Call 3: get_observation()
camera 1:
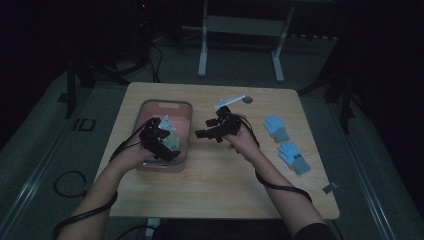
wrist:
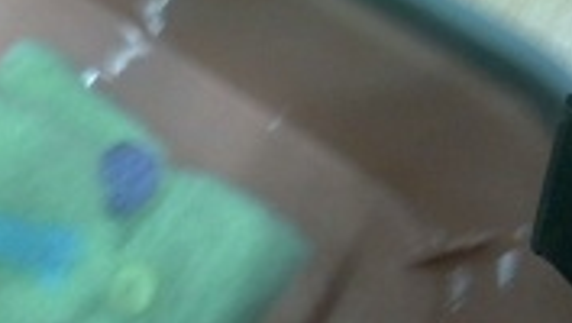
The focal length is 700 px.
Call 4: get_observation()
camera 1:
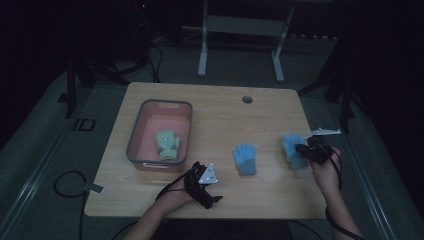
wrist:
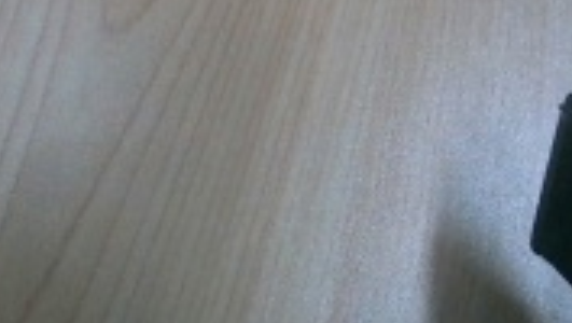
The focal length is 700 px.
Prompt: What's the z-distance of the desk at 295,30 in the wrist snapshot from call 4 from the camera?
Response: I'd estimate 12.8 cm.

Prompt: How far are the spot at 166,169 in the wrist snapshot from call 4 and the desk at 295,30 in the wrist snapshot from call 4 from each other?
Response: That's roughly 3.5 cm.

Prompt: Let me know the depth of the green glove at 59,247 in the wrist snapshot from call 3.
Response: Around 14.9 cm.

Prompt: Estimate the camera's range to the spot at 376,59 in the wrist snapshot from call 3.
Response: Estimated at 14.3 cm.

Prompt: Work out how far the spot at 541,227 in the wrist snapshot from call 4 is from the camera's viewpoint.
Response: The camera is 9.8 cm from the spot at 541,227 in the wrist snapshot from call 4.

